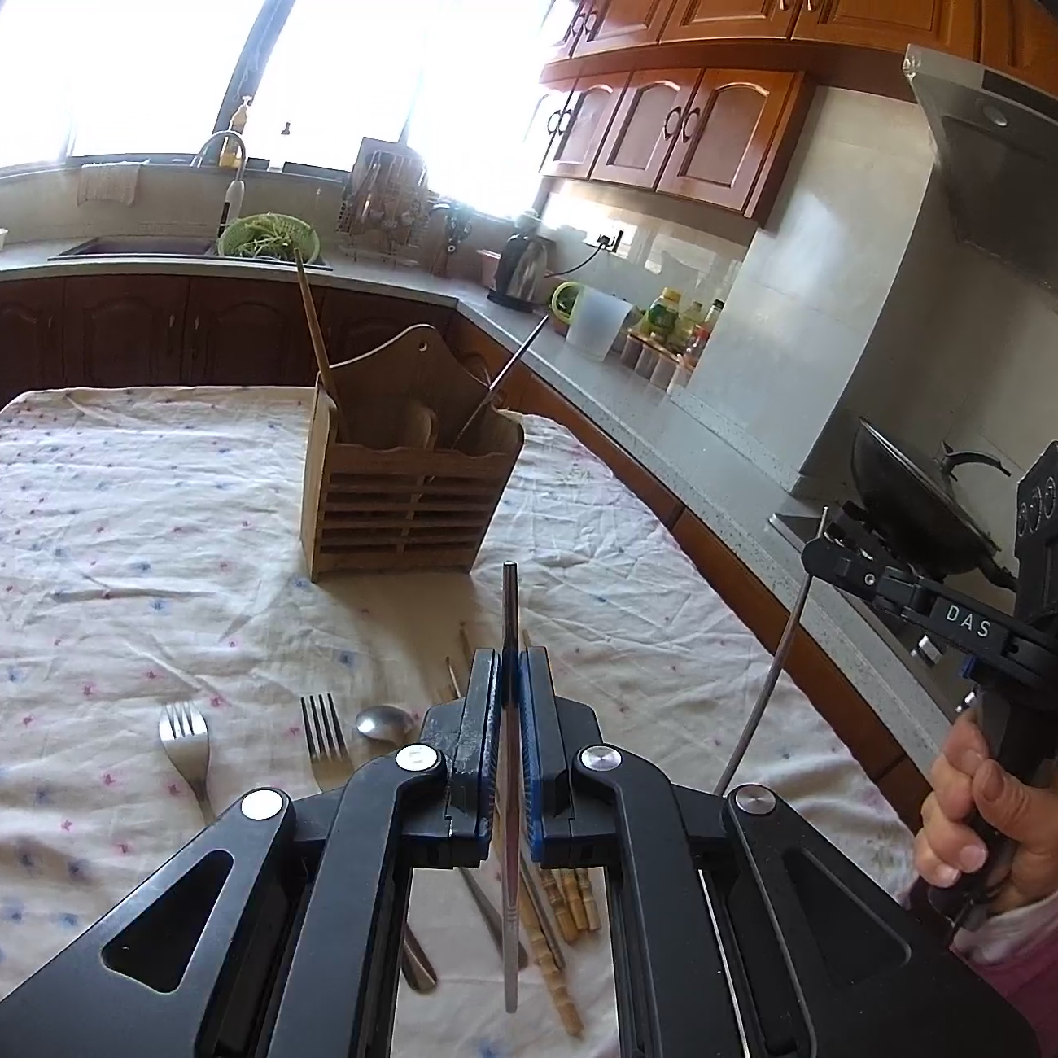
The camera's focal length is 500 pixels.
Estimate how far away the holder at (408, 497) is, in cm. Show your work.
Real size ≈ 19.1 cm
Opposite edges: (406, 571), (424, 324)
Size in the image = √((424 − 406)² + (571 − 324)²) = 248 px
Depth = focal length × real size / size in the image = 500 × 19.1 / 248 = 38.5 cm
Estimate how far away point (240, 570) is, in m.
0.337
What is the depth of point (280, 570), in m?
0.351
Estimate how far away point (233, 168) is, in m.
1.107
